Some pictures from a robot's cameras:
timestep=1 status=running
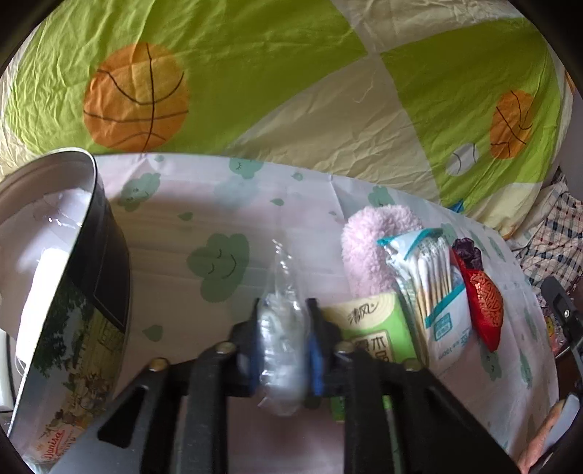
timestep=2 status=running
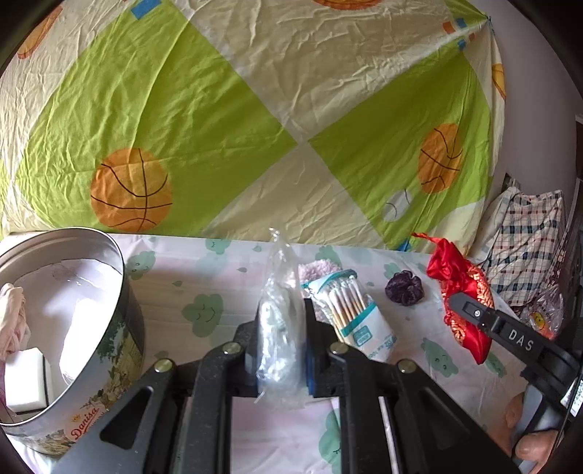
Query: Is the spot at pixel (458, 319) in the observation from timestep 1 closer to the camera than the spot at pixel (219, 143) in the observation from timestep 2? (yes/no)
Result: yes
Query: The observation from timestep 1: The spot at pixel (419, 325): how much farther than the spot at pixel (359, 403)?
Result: 6.0 centimetres
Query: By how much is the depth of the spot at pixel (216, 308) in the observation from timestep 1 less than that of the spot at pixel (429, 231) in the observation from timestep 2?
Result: 29.6 centimetres
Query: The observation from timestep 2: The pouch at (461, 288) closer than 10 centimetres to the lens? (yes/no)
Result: no
